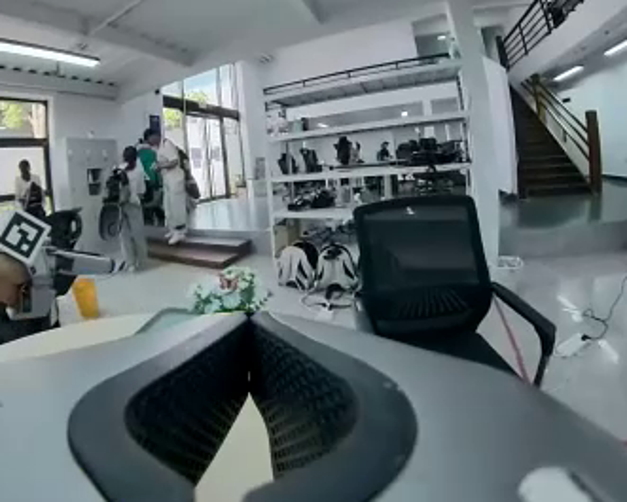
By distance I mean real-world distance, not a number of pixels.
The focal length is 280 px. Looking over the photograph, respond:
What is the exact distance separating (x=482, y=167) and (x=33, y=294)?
122.58 inches

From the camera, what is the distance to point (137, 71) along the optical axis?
3287mm

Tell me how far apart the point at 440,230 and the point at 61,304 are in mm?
3097

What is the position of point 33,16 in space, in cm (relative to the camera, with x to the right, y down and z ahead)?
(-235.5, -187.7, 112.4)

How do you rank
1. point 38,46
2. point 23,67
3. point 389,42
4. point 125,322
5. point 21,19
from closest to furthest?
point 125,322, point 21,19, point 38,46, point 23,67, point 389,42

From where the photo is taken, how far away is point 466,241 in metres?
1.076

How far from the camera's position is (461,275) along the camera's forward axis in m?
1.063

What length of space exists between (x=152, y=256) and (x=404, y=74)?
3.809 m

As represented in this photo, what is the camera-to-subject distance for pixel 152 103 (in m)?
4.077

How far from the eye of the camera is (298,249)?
2617 mm

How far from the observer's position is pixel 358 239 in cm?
109.0

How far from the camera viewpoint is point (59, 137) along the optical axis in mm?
2943

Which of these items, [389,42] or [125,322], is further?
[389,42]

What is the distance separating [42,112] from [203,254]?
3.439 m

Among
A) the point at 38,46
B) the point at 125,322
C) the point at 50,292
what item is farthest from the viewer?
the point at 38,46

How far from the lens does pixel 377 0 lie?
7.571 ft

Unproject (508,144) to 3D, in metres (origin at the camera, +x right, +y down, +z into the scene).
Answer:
(3.136, -1.454, 4.016)

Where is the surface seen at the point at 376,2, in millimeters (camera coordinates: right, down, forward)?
(808, -2529, 2320)

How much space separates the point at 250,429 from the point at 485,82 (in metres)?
3.097

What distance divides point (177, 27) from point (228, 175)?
11.973 ft

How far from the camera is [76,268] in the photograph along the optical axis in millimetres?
352

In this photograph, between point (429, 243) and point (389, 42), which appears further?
point (389, 42)

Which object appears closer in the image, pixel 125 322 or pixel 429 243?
pixel 125 322
